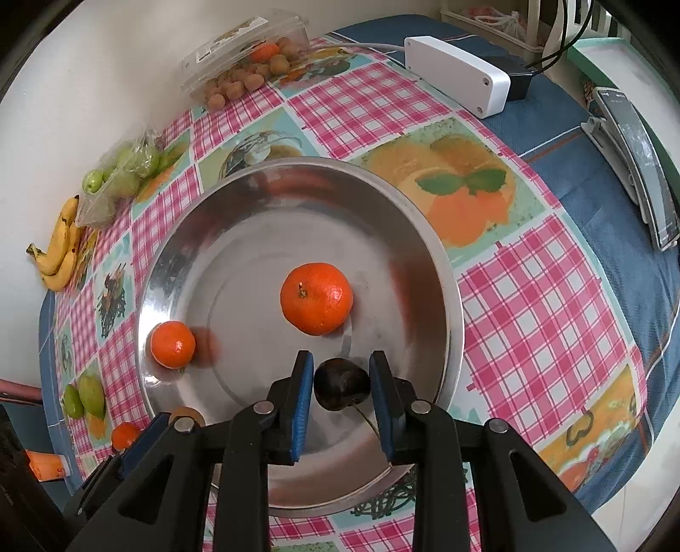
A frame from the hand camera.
Q1. Could you tell me how far apart the spot at pixel column 448, row 245 and the spot at pixel column 208, row 239 really are? A rough figure will do. Write numbers in words.
A1. one hundred eighty-four millimetres

Q2. How far is the spot at pixel column 316, row 417 from where the picture was taken? A rough figure will do. Write numbers in words.
A2. one hundred fifty-one millimetres

Q3. What's the front-to-back distance from the spot at pixel column 382, row 327 to the spot at pixel column 398, row 157, relative to the camera? A rough figure will do. Write numbers in words.
A3. twenty-six millimetres

Q4. The spot at pixel column 273, row 486 — depth? A rough figure will do. Write numbers in words.
A4. one hundred twenty-nine millimetres

Q5. Can you tell me whether the spot at pixel column 220, row 139 or the spot at pixel column 448, row 245 is closer to the camera?
A5. the spot at pixel column 448, row 245

Q6. How far into the scene is the spot at pixel column 208, row 239, counting from the camera? A rough figure will do. Write numbers in words.
A6. one hundred ninety-six millimetres

